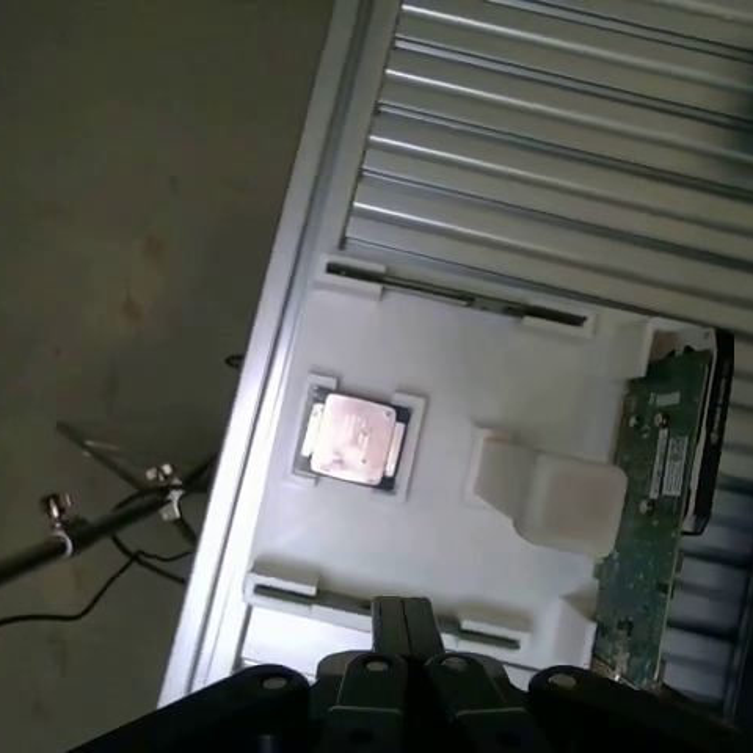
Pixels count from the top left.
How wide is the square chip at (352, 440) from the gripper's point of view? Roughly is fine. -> 5 cm.
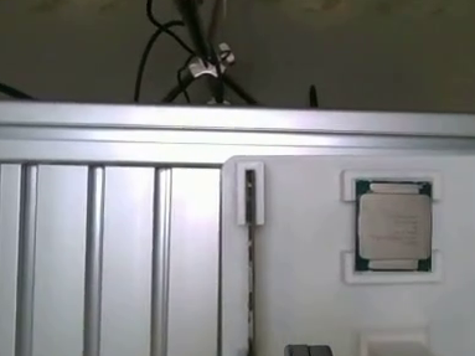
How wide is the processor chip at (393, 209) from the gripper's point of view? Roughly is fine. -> 4 cm.
